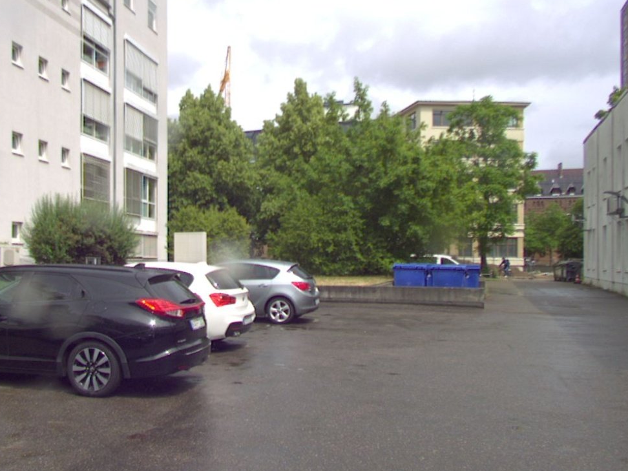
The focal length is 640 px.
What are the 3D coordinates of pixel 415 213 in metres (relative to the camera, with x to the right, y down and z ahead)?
(4.21, -0.92, 29.25)

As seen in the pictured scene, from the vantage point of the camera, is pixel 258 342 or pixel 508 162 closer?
pixel 258 342

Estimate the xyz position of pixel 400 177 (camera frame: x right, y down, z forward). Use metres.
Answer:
(3.45, -2.34, 28.04)

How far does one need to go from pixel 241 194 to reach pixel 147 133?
12293 mm

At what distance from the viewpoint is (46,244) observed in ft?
54.8

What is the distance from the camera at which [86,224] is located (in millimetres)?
17076

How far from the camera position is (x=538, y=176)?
5738 centimetres

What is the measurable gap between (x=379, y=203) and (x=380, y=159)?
314 cm

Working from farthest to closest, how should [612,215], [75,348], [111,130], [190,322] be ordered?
[612,215] → [111,130] → [190,322] → [75,348]

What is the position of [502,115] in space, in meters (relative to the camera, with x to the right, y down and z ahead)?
(15.26, -9.63, 57.96)

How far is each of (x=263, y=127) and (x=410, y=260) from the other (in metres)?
29.4

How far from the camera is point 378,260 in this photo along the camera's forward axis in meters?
28.8

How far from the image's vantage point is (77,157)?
25.5 meters

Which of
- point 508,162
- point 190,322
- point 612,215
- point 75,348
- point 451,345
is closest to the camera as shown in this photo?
point 75,348

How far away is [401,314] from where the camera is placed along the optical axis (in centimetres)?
1904

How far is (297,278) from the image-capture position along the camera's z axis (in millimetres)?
15117

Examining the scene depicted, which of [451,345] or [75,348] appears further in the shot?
[451,345]

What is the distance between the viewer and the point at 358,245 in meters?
29.4

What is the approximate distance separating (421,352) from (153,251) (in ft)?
80.4

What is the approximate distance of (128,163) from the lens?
30.8 meters

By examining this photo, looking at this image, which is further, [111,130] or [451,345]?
[111,130]

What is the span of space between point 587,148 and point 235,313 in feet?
125

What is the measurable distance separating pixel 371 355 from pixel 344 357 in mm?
524
